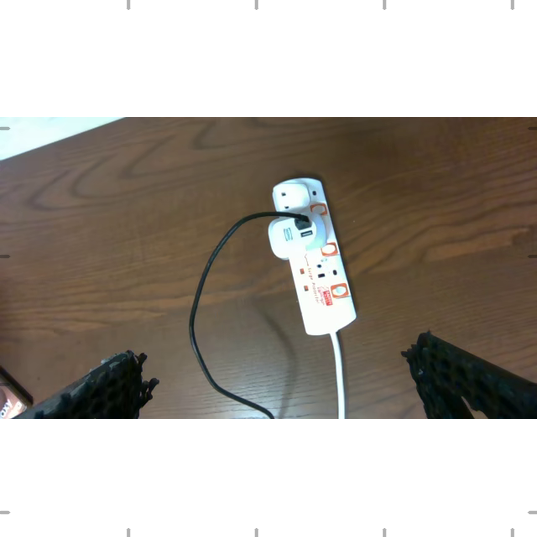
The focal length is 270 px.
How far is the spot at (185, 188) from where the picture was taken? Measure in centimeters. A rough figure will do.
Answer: About 43 cm.
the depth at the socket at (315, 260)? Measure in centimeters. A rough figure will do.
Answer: About 35 cm.
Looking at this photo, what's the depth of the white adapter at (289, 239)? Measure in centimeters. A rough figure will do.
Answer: About 33 cm.
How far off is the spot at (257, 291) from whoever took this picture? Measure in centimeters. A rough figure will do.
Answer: About 39 cm.
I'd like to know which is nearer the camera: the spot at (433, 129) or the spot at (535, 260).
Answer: The spot at (535, 260).
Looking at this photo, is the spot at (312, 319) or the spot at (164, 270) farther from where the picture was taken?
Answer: The spot at (164, 270).
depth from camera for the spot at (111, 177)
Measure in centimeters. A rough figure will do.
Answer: About 46 cm.
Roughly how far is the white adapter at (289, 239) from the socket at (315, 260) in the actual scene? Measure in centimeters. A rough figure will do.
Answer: About 5 cm.
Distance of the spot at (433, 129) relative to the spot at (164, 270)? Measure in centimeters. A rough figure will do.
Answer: About 43 cm.
